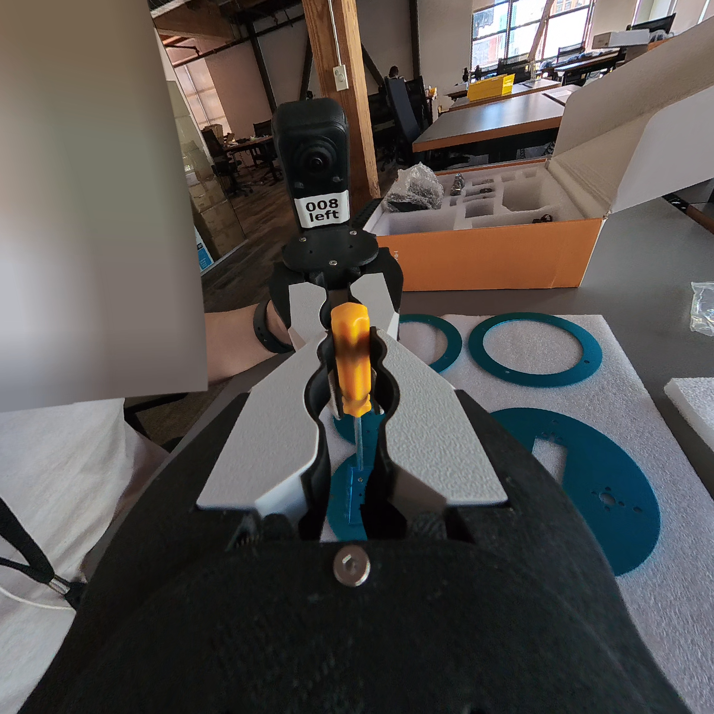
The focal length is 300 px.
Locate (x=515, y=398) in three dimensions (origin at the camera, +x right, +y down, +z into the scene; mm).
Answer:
(142, 37, 268)

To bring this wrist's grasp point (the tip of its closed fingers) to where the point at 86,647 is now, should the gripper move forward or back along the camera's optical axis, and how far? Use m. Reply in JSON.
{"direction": "back", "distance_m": 0.108}

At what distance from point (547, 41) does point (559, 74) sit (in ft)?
5.79

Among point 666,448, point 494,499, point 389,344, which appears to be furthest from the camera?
point 666,448

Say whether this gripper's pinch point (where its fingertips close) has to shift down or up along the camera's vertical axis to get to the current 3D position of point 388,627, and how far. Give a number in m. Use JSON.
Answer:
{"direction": "down", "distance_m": 0.052}

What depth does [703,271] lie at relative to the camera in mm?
357

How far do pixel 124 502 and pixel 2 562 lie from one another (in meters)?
0.09

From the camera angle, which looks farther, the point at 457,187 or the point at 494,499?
the point at 457,187

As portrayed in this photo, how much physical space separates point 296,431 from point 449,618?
0.166 ft

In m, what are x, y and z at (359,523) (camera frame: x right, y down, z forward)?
(0.002, 0.117, 0.210)

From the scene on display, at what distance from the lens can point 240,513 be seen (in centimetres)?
6.2

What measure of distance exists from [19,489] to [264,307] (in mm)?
231

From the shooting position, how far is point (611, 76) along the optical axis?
472mm

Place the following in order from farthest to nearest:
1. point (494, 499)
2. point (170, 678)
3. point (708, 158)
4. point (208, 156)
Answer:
point (208, 156) → point (708, 158) → point (494, 499) → point (170, 678)

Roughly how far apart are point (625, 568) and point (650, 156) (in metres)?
0.36

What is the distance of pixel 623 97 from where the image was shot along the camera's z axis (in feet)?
1.58

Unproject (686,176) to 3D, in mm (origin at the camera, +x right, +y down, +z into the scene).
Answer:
(322, -176, 292)

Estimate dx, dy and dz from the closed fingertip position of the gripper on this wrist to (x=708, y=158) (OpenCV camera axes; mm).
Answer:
(330, -172, 127)

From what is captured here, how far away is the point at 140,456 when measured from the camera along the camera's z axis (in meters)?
0.31

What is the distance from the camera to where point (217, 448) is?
7.6cm

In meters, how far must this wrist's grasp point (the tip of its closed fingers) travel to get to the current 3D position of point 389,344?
0.04

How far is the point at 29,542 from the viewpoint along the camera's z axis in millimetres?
195

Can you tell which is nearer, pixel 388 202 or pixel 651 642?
pixel 651 642

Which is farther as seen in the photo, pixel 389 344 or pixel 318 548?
pixel 389 344

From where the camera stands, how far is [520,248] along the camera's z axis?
1.198 feet

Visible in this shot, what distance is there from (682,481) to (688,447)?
0.03 meters

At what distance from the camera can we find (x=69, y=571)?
0.22 m
